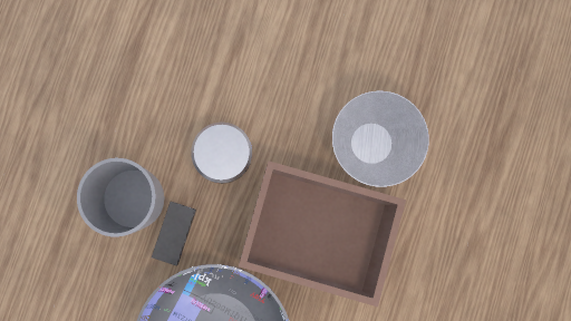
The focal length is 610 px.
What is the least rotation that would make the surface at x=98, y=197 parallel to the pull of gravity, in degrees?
3 deg.
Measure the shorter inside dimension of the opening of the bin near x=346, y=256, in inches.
4.9 inches.
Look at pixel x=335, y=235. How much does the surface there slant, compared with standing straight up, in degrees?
90 deg.
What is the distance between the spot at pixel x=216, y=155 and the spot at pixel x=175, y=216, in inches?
4.1 inches.
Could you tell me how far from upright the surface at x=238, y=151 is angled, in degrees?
90 deg.
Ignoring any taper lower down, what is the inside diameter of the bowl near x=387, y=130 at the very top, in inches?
5.0 inches.
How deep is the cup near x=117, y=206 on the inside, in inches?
4.2 inches.
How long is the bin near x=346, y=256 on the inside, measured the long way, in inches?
6.6 inches.
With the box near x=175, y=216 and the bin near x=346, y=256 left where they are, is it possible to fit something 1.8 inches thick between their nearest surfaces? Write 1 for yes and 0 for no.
1
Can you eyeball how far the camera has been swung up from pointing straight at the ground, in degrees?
6 deg.
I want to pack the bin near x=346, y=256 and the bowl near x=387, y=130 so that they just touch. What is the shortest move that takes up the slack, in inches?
0.3 inches.
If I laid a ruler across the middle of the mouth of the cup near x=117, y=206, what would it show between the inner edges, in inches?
3.5 inches.
